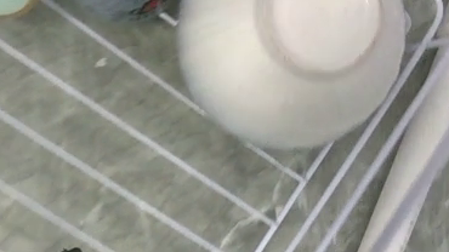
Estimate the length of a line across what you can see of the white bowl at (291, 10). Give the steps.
Physical span: about 10.4 cm
Edge pixels: (178, 31), (403, 31)
Span in the image = 403 - 178 = 225 px
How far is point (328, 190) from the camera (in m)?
0.32
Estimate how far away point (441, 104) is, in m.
0.30
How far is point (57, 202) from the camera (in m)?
0.30
